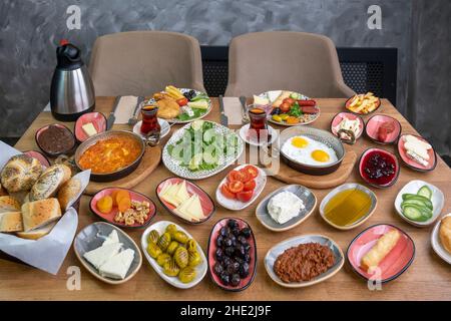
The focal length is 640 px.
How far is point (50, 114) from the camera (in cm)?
207.7
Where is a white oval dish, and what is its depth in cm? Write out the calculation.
Pixel: (303, 241)
Endpoints: (265, 263), (343, 255)
Span in the image = √((343 − 265)² + (263 − 255)²) = 78 px
Actual span ≈ 18.7 cm
Distance from the camera = focal length × actual span ÷ span in the image = 640 × 18.7 ÷ 78 = 153.4 cm
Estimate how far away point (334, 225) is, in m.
1.58
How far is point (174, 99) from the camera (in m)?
2.15
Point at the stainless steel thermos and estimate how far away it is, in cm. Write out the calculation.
Pixel: (70, 85)
Endpoints: (69, 43), (72, 120)
Span in the image = √((72 − 69)² + (120 − 43)²) = 77 px
Actual span ≈ 24.0 cm
Distance from the camera = focal length × actual span ÷ span in the image = 640 × 24.0 ÷ 77 = 199.5 cm
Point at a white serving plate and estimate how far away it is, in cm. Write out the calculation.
Pixel: (199, 174)
Endpoints: (163, 162), (244, 147)
Span in the image = √((244 − 163)² + (162 − 147)²) = 82 px
Actual span ≈ 22.9 cm
Distance from the camera = focal length × actual span ÷ span in the image = 640 × 22.9 ÷ 82 = 178.7 cm
